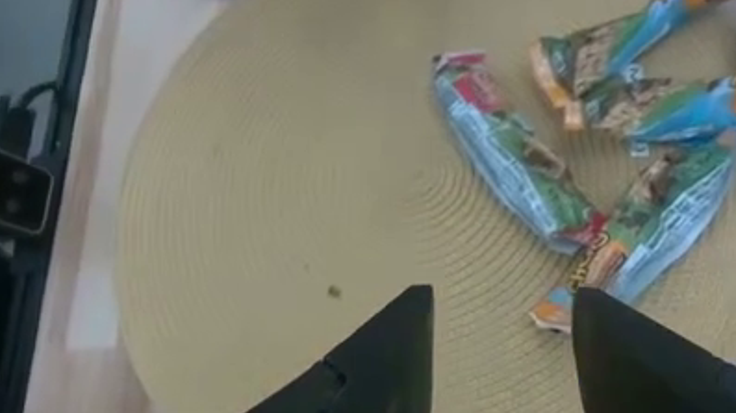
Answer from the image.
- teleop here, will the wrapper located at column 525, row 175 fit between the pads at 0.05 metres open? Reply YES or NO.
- YES.
